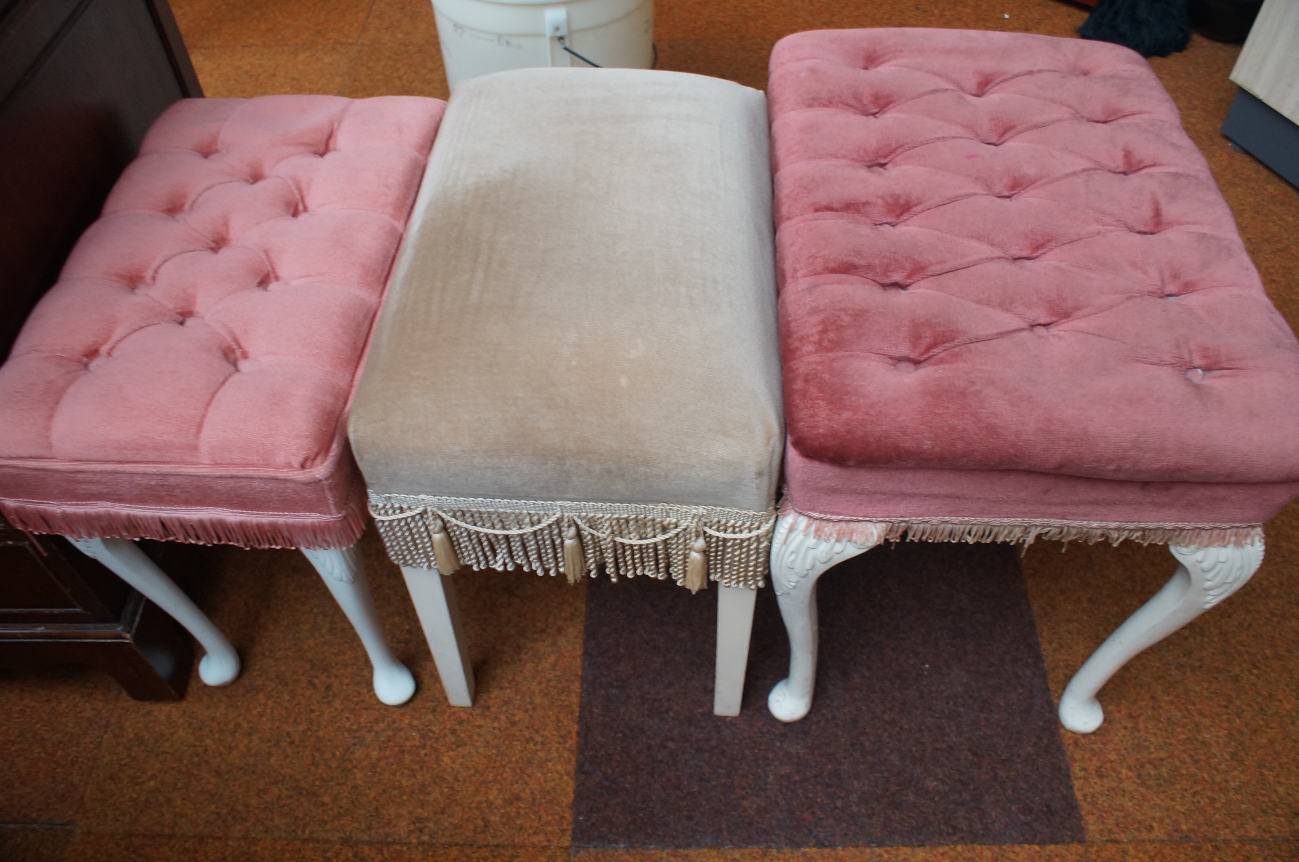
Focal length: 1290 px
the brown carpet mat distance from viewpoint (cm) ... 139
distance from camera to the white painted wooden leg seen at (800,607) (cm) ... 122
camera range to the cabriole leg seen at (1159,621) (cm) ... 123
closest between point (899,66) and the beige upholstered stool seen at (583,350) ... beige upholstered stool seen at (583,350)
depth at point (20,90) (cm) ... 127
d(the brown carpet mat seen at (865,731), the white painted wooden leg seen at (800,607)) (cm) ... 25
